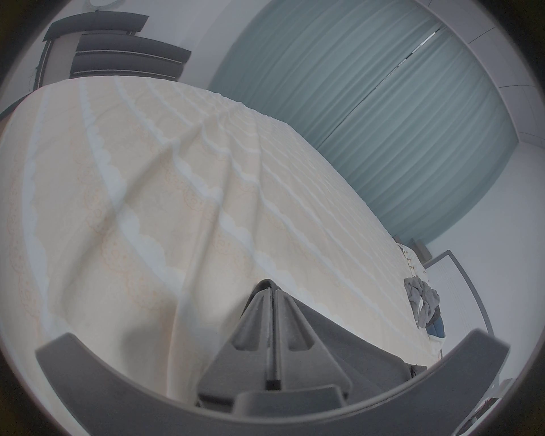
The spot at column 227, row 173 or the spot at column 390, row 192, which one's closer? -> spot at column 227, row 173
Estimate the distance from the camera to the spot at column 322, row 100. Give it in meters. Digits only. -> 1.13
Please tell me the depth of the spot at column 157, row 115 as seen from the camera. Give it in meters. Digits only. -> 0.16
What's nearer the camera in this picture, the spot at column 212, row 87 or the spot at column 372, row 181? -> spot at column 372, row 181
